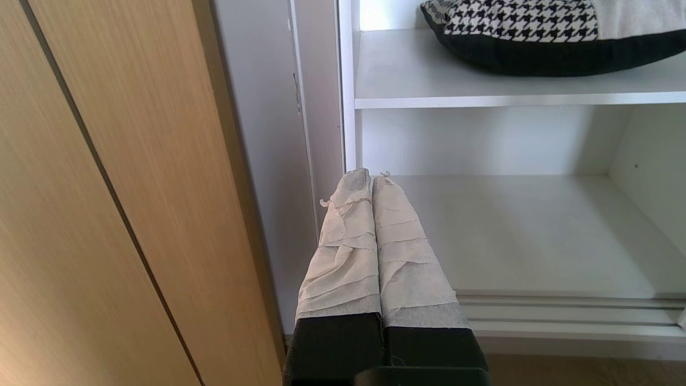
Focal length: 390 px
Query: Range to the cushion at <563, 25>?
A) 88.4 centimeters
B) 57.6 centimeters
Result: B)
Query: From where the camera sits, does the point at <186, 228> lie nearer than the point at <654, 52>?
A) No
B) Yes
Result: B)
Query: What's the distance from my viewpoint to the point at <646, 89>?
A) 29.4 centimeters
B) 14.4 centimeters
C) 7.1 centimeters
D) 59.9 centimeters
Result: D)
